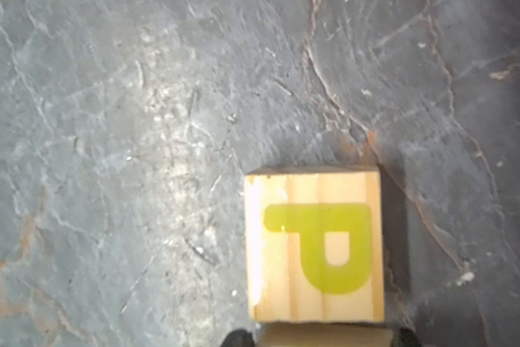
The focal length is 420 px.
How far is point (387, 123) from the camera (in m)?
0.104
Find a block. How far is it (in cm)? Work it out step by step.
Position in the image: (314, 227)
Endpoints: (246, 247), (382, 244)
Size in pixels = sqrt((382 - 246)**2 + (247 - 244)**2) = 136 px
Actual size ~ 2.9 cm
Depth = focal length * actual size / size in pixels = 420 * 2.9 / 136 = 9.0 cm
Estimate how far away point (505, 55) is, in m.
0.102
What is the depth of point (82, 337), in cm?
11.1
